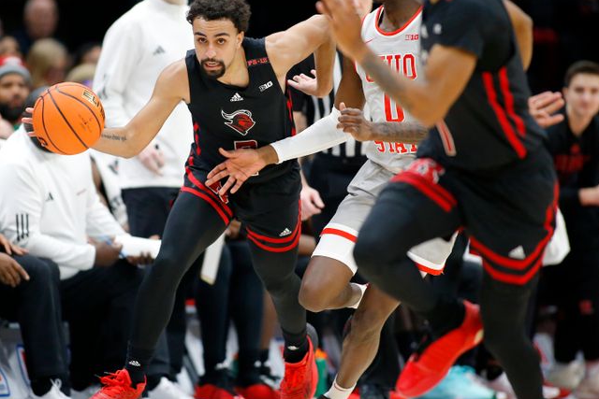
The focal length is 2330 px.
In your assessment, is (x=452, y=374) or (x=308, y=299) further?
(x=452, y=374)

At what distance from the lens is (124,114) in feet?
50.2

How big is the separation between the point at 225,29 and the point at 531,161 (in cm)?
278

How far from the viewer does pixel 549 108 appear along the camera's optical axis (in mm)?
10142

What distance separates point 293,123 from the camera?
12.4 m

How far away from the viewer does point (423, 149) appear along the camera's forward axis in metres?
9.62

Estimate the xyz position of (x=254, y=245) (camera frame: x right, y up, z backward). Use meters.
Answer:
(-0.24, -0.24, -12.22)

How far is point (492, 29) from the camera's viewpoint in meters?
8.67

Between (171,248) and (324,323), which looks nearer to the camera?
(171,248)

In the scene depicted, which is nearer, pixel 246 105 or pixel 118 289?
pixel 246 105

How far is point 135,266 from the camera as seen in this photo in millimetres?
14859

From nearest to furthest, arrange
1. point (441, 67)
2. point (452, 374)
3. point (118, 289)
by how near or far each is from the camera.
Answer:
1. point (441, 67)
2. point (118, 289)
3. point (452, 374)

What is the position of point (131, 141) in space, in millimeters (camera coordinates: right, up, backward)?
(-832, 287, -11512)

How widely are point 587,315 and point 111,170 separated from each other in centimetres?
471

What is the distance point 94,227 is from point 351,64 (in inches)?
155

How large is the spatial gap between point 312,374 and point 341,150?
2.60 m

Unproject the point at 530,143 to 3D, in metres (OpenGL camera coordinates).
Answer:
(0.90, 0.22, -9.09)

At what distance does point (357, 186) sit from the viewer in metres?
12.1

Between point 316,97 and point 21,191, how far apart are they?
6.55ft

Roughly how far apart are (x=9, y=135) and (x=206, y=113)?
4.76 metres

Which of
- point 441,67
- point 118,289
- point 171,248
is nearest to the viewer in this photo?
point 441,67

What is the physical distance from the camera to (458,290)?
18.1 meters

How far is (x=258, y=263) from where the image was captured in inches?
482
